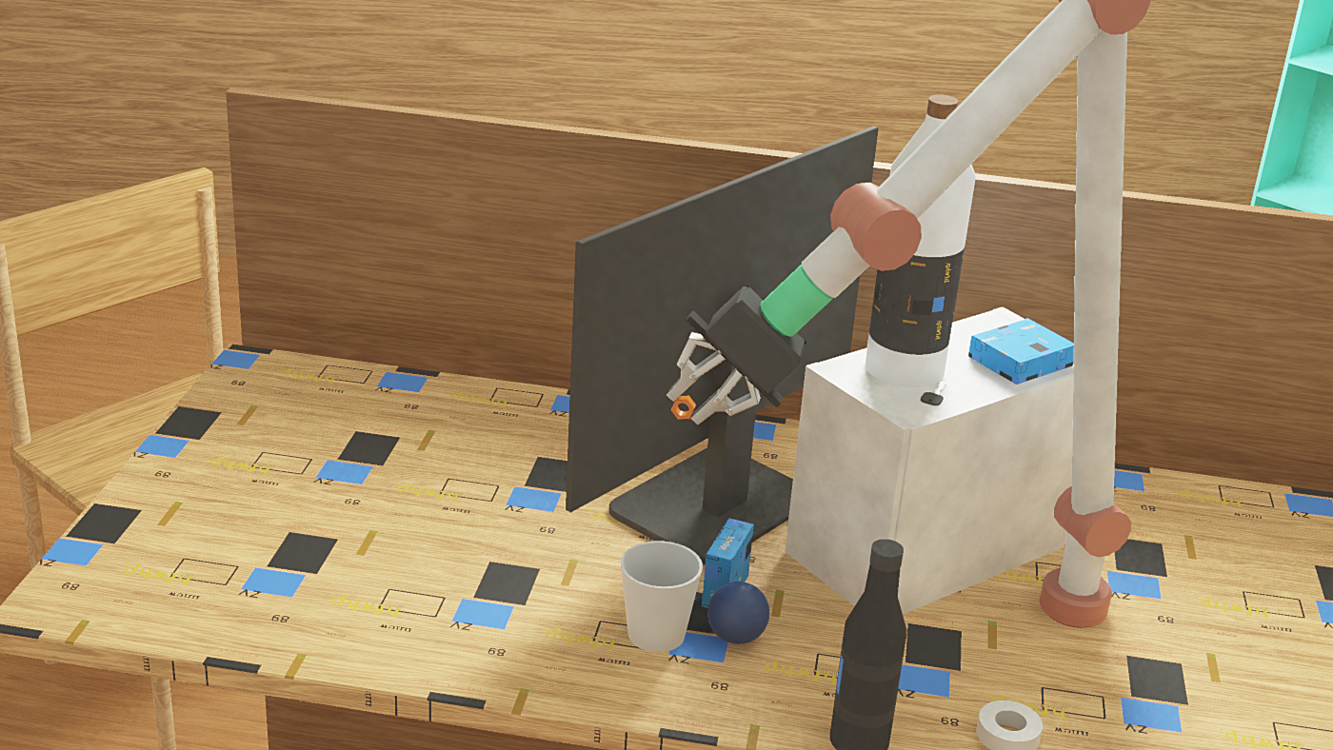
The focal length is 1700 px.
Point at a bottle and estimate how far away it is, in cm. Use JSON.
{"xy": [923, 281], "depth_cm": 178.5}
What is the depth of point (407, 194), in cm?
228.6
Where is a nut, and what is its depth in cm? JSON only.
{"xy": [688, 403], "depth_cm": 158.3}
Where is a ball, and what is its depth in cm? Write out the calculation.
Pixel: (738, 612)
Edges: (707, 612), (768, 612)
Size in pixels = 768 - 707 = 61 px
Real size ≈ 6.4 cm
Distance from the camera = focal length × real size / size in pixels = 1700 × 6.4 / 61 = 178.4 cm
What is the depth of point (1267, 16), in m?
4.389
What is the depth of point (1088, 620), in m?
1.885
